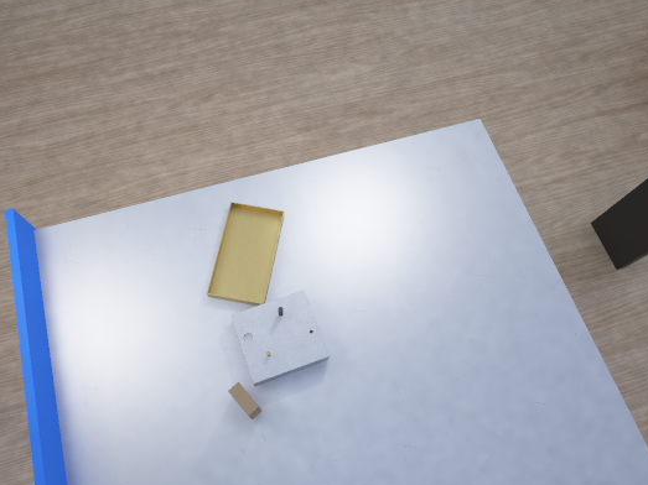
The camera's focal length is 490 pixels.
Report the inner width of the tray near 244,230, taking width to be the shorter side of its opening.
around 5.5 in
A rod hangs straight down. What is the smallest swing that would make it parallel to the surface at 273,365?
around 90 deg
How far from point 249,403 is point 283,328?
around 8.0 in
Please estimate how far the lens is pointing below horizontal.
around 65 deg
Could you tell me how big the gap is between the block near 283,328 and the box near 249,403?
around 0.9 in
